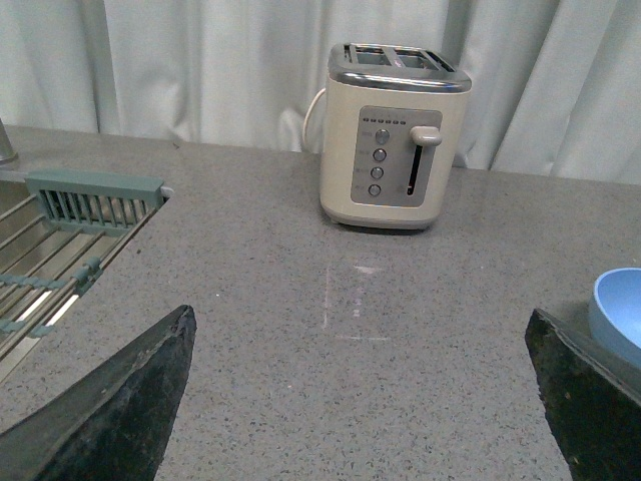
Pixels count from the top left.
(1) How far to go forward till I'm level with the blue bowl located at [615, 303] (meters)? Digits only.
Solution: 0.221
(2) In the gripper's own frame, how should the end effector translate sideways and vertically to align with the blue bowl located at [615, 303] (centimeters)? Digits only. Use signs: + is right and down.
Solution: (27.3, 16.9)
